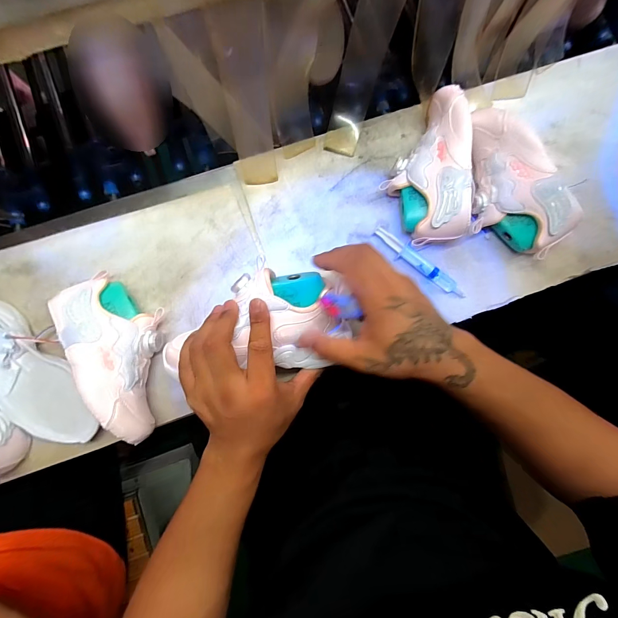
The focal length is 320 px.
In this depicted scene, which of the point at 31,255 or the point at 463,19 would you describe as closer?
the point at 463,19

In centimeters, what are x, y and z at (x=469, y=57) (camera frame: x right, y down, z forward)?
(19.9, -31.1, 38.9)

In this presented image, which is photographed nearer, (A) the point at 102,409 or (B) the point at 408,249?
(A) the point at 102,409

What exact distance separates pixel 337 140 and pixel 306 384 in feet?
1.056

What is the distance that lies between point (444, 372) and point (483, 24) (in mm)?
391

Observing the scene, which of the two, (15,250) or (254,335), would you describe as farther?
(15,250)

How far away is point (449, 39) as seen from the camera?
1.060 ft

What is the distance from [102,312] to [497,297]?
1.581 ft

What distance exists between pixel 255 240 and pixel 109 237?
187mm

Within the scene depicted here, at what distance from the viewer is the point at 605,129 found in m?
0.429

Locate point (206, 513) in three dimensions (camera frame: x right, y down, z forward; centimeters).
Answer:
(-9.4, 18.8, 29.6)

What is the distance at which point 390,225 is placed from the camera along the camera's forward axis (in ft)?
1.373

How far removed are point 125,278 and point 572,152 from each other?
2.015 ft

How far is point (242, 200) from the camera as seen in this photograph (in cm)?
42.1

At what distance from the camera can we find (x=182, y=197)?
421 millimetres

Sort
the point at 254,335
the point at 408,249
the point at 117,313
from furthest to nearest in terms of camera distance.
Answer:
the point at 408,249 → the point at 117,313 → the point at 254,335

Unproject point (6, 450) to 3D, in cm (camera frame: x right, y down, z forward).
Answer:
(-33.7, 15.7, 36.3)

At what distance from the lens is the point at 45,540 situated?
1.614 feet

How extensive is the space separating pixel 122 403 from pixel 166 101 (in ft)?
1.265

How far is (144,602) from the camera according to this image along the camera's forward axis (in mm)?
292

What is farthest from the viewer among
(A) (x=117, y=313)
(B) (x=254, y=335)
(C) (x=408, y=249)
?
(C) (x=408, y=249)

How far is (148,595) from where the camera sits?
0.962 feet

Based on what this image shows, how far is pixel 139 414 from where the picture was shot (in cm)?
35.7
